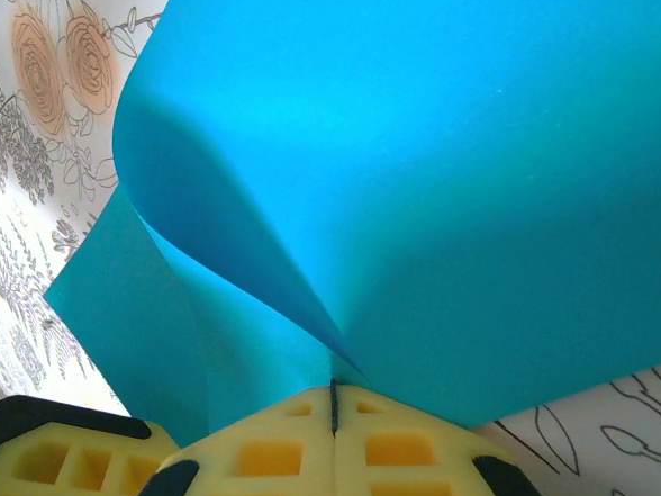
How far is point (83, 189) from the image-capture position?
0.150 m

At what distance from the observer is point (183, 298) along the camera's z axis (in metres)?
0.127

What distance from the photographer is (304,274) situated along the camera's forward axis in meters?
0.089

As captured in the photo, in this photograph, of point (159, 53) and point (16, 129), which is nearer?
point (159, 53)

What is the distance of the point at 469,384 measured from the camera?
7.1cm

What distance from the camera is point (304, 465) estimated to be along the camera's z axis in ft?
0.202

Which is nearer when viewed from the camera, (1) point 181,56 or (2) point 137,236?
(1) point 181,56

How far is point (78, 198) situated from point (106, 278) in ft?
0.132

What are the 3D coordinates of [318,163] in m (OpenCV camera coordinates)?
(-0.002, -0.015, 0.077)

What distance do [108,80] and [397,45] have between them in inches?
3.62

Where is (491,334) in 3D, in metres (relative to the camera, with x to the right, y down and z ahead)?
(0.024, 0.013, 0.066)

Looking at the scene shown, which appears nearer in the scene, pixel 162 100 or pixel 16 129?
pixel 162 100

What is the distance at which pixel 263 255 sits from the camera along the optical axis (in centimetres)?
9.5

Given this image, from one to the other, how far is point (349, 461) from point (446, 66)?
55mm

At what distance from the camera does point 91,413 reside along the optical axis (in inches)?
4.77

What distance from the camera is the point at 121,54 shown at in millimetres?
109

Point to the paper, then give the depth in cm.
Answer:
(437, 174), 6.3 cm

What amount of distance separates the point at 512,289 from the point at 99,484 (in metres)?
0.116
